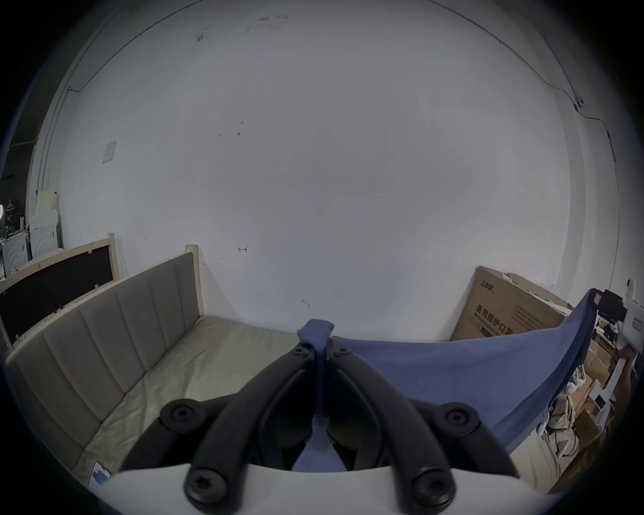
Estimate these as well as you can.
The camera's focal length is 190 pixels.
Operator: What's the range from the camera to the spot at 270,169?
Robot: ~75.6cm.
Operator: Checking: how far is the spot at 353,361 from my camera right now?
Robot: ~8.0cm.
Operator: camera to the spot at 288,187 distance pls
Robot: ~77.7cm.
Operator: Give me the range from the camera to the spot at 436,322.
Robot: ~94.2cm.
